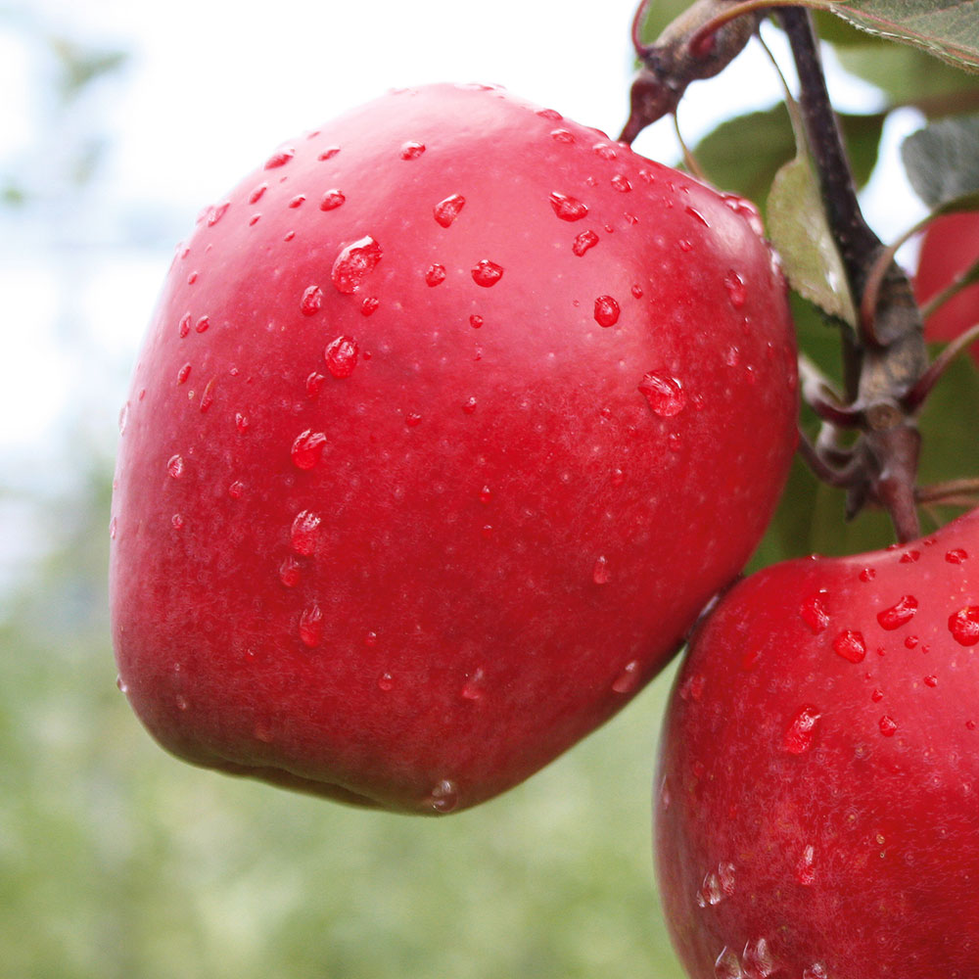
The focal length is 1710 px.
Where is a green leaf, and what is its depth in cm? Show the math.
Position in the image: (772, 148)
Opposite edges: (698, 158), (878, 138)
Span in pixels = sqrt((878 - 698)**2 + (158 - 138)**2) = 181 px
Physical span ~ 2.5 cm
Distance = focal length * physical span / span in pixels = 1710 * 2.5 / 181 = 23.6 cm
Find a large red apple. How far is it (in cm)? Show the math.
Position in the image: (439, 447)
Opposite edges: (194, 761), (664, 168)
Span in pixels = sqrt((664 - 194)**2 + (761 - 168)**2) = 757 px
Physical span ~ 7.5 cm
Distance = focal length * physical span / span in pixels = 1710 * 7.5 / 757 = 16.9 cm
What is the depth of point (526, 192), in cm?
17.0
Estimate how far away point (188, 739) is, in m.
0.18
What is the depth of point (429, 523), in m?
0.16
